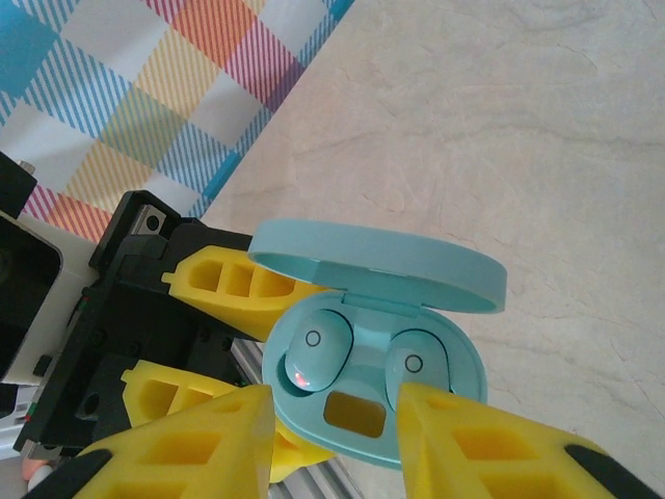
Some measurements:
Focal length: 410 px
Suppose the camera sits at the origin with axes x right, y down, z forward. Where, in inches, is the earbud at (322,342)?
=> (-0.1, 0.9, 4.1)
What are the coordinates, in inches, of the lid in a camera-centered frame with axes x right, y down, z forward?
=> (0.7, 0.1, 3.0)
